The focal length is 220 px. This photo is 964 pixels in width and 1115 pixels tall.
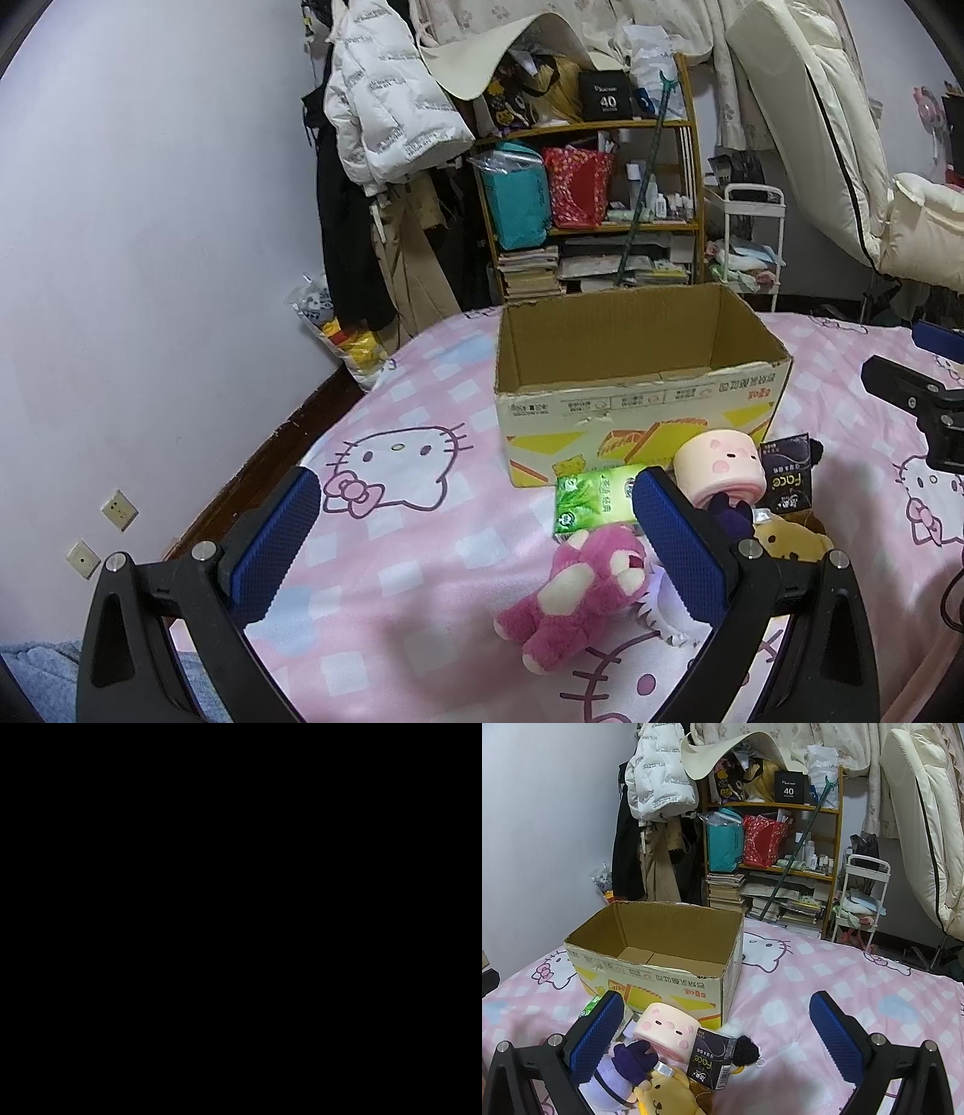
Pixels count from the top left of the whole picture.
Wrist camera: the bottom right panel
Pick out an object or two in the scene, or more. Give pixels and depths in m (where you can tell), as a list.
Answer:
- green tissue pack [589,1008]
- yellow dog plush [670,1113]: 0.144 m
- purple plush [618,1077]: 0.166 m
- cream chair [931,842]
- open cardboard box [661,963]
- cluttered wooden shelf [774,845]: 1.017 m

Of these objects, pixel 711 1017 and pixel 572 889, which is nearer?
pixel 711 1017

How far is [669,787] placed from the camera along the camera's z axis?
2.507 ft

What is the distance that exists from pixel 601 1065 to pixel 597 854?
127.7 cm

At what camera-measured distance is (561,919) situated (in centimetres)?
103.3

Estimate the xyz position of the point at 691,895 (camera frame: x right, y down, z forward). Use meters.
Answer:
(-0.188, -0.139, 1.319)

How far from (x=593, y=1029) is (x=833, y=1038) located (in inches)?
3.83

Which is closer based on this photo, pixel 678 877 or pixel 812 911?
pixel 812 911

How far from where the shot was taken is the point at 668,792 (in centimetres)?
76.3

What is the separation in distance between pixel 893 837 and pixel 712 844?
96.7 centimetres

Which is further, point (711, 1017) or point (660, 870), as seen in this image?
point (660, 870)

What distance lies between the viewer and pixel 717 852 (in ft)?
3.547

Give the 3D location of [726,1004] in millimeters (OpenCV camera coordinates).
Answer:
(5, 105, 257)

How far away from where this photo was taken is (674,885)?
1.217 metres

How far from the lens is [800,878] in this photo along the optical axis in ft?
3.512

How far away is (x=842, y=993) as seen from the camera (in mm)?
321

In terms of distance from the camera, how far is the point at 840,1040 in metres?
0.067

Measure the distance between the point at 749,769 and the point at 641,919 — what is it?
3.012 ft
